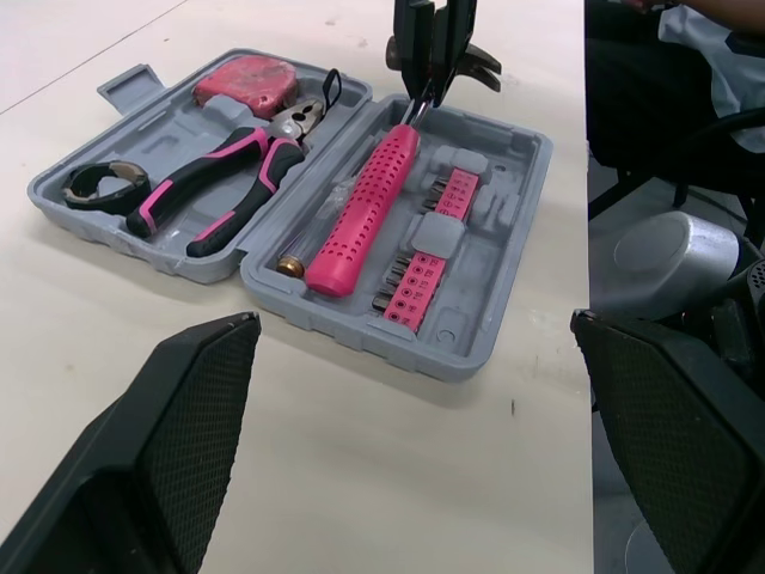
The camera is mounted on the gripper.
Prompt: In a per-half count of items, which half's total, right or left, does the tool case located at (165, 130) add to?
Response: Left.

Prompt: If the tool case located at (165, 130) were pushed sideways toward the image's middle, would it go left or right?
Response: Right.

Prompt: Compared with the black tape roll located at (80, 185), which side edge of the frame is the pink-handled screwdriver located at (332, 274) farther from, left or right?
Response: Left.

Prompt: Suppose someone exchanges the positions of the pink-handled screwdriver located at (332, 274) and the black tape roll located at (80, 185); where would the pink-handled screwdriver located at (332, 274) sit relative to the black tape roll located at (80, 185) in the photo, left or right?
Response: Left.

